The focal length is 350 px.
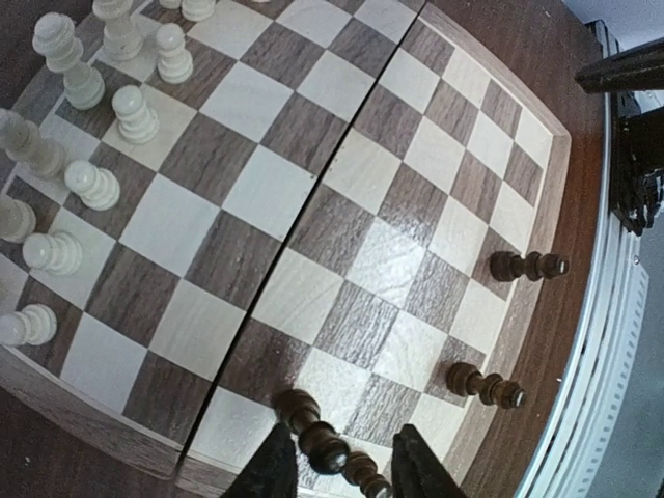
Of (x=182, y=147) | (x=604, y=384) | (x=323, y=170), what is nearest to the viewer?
(x=182, y=147)

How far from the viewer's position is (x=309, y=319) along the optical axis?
0.451 feet

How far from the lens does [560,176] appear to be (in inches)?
7.88

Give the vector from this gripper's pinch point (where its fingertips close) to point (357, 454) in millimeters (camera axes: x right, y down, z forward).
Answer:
(6, 34, 46)

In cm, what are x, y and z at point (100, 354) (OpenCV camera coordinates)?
(-9.2, 3.6, 10.9)

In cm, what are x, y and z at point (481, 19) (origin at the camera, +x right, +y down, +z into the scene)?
(11.5, -19.6, 22.4)

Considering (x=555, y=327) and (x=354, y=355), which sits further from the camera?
(x=555, y=327)

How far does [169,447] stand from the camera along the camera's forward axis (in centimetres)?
11.4

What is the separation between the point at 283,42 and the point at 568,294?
256 millimetres

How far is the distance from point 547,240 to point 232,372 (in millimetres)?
189

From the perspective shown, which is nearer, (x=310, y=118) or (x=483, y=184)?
(x=310, y=118)

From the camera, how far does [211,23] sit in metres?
0.13

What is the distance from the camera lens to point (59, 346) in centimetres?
10.3

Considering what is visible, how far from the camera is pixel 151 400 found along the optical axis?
11.4 centimetres

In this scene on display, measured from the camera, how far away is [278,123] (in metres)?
0.14

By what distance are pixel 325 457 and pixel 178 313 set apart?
7.4 cm

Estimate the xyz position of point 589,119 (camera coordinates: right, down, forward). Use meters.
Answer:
(0.245, -0.137, 0.266)

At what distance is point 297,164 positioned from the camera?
0.14m

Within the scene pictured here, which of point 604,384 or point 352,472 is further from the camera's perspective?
point 604,384

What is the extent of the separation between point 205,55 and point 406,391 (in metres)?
0.18

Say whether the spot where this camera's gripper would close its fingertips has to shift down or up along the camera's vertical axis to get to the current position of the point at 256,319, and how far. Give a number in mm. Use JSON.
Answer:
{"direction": "up", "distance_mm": 30}

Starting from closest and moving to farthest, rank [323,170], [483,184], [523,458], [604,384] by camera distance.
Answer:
[323,170], [483,184], [523,458], [604,384]

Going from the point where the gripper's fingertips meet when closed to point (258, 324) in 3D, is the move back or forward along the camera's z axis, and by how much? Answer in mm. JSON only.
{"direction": "forward", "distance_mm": 37}

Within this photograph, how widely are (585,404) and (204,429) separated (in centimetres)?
29.9

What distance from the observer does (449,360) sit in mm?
160

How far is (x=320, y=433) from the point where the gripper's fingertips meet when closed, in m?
0.01

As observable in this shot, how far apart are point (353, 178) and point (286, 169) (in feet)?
0.10
